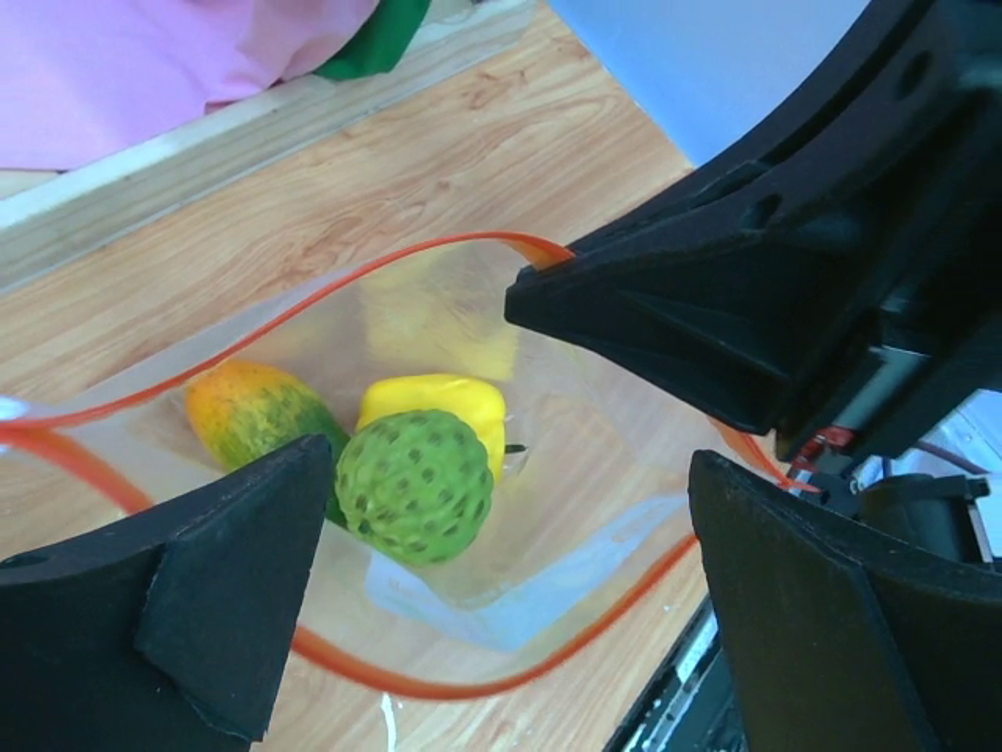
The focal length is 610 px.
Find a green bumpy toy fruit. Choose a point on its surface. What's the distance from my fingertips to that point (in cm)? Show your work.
Where the fingertips would meet: at (507, 457), depth ≈ 14.9 cm
Green bumpy toy fruit: at (415, 481), depth ≈ 28.2 cm
Forward = object depth - fingertip depth = 28.2 - 14.9 = 13.3 cm
Right of the fingertips ≈ -4.3 cm
Down from the fingertips ≈ 2.8 cm
Distance = sqrt(forward^2 + right^2 + down^2) = sqrt(13.3^2 + (-4.3)^2 + 2.8^2) = 14.3 cm
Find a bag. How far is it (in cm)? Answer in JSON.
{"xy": [586, 525], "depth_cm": 43.0}
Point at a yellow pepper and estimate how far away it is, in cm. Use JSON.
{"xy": [475, 400], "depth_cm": 33.9}
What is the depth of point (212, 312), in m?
0.385
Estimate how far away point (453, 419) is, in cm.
30.7
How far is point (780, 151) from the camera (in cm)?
12.9
